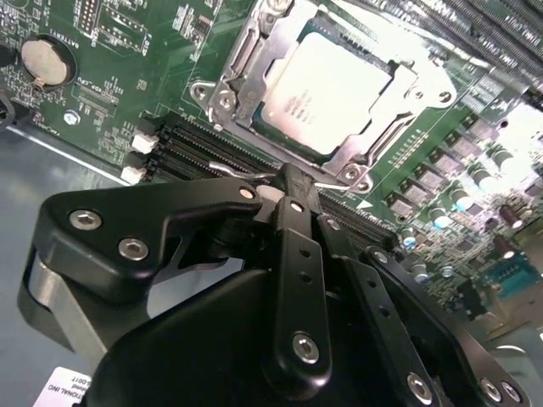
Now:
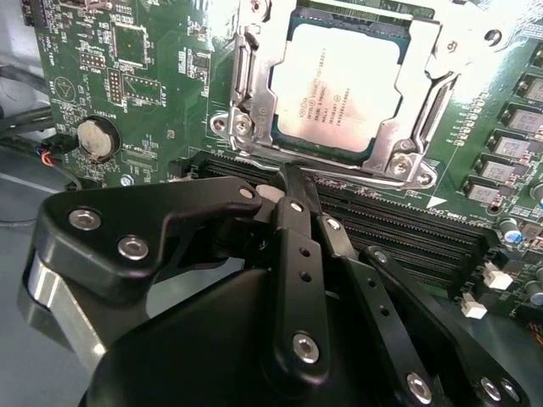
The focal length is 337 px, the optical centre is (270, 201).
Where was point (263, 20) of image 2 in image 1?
[280, 14]
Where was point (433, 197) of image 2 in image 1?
[363, 201]
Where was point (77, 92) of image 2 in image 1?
[32, 1]
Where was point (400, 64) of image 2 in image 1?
[379, 94]
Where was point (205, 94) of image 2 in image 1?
[194, 58]
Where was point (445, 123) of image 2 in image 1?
[392, 148]
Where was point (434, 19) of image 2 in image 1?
[413, 69]
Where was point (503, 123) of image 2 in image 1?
[430, 160]
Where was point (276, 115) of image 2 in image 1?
[262, 103]
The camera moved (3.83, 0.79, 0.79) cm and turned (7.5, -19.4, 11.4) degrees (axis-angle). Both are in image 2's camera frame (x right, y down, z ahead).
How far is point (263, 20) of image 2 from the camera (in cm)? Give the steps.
Same point in image 1: (280, 14)
Lens distortion: small
Corrected for the turn = (280, 14) rotated by (-7.5, 19.4, -11.4) degrees = (361, 51)
Shift in x = 361 − 263 = 98 px
Pixels from centre = 361 − 270 = 91 px
Depth = (focal length × move right − pixels from centre × move ahead) / shift = (337 × 3.83 − 91 × 0.79) / 98 = (1290.71 − 71.89) / 98 = 1218.82 / 98 = 12.4 cm
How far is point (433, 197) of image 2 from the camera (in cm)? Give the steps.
Same point in image 1: (363, 201)
Lens distortion: small
Corrected for the turn = (363, 201) rotated by (-7.5, 19.4, -11.4) degrees = (507, 215)
Shift in x = 507 − 433 = 74 px
Pixels from centre = 507 − 270 = 237 px
Depth = (focal length × move right − pixels from centre × move ahead) / shift = (337 × 3.83 − 237 × 0.79) / 74 = (1290.71 − 187.23) / 74 = 1103.48 / 74 = 14.9 cm
